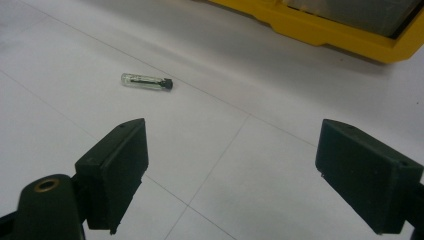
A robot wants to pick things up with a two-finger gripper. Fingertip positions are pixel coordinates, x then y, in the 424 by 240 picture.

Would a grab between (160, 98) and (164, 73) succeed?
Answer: Yes

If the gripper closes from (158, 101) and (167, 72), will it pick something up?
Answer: Yes

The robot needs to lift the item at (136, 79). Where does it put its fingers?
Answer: [[137, 102], [158, 67]]

